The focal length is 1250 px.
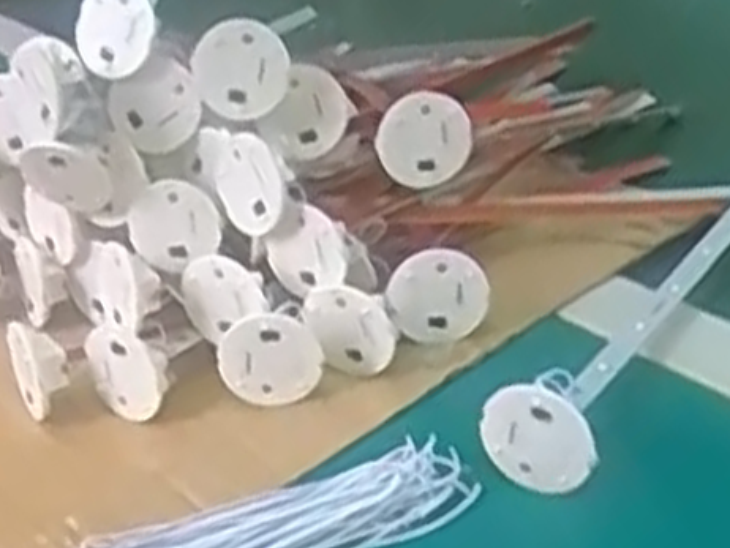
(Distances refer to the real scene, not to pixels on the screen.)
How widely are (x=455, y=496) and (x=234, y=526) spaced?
7.4 centimetres

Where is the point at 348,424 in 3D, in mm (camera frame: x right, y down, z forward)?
(-6, 56, 467)

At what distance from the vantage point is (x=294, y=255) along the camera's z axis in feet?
1.621

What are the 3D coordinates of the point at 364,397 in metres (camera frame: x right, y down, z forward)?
(0.000, 0.047, 0.479)

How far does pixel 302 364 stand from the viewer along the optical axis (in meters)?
0.470

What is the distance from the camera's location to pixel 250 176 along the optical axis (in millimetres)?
485

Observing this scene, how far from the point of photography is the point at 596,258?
555 millimetres

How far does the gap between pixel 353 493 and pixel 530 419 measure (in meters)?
0.063

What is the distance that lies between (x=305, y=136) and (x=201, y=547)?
0.659ft

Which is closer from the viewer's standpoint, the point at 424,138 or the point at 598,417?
the point at 598,417

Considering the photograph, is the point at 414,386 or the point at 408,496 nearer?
the point at 408,496

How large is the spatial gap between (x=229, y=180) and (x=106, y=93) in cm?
7.0

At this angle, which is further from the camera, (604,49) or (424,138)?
(604,49)

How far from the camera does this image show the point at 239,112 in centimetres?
51.9

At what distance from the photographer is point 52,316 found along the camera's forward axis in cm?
54.9

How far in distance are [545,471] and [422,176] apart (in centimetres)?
16.3

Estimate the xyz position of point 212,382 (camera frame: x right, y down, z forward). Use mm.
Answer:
(-61, 43, 495)

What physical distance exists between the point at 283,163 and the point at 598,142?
253mm

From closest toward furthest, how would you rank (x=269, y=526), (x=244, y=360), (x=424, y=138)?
(x=269, y=526) → (x=244, y=360) → (x=424, y=138)

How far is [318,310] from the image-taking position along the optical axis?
0.481 meters

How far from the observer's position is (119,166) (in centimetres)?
51.5

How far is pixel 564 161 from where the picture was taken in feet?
2.086

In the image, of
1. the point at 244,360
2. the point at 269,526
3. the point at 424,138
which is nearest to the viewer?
the point at 269,526
